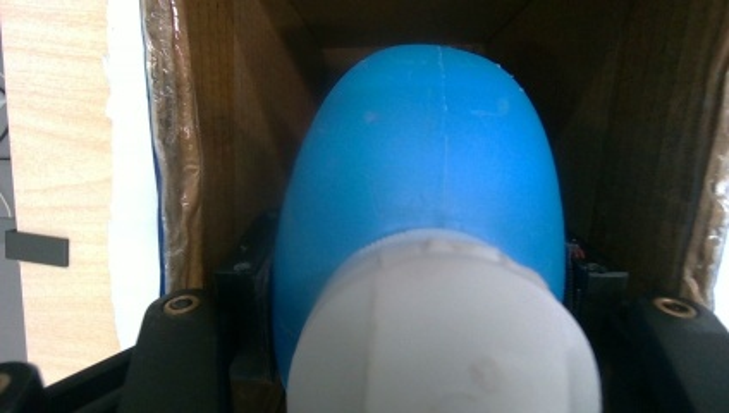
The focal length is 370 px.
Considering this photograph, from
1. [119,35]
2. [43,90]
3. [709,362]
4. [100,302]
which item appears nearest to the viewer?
[709,362]

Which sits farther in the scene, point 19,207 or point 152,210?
point 19,207

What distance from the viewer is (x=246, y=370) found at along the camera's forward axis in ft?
0.256

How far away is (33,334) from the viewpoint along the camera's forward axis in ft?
0.854

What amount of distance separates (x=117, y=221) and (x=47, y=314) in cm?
10.0

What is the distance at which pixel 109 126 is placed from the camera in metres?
0.236

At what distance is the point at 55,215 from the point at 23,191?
0.026 meters

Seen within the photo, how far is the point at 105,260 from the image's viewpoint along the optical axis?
0.250 metres

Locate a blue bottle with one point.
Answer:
[428, 172]

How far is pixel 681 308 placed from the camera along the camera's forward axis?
0.067 m

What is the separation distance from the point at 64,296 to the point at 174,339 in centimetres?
26.4

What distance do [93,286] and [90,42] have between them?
15.9cm

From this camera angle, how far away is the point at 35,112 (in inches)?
9.32

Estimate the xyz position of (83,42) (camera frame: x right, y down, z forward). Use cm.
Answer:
(-17.3, -10.2, 22.9)

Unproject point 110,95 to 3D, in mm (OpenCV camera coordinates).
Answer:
(-149, -65, 218)

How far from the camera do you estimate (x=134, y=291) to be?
0.763 feet

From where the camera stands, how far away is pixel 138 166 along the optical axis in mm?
223

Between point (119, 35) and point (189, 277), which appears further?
point (119, 35)
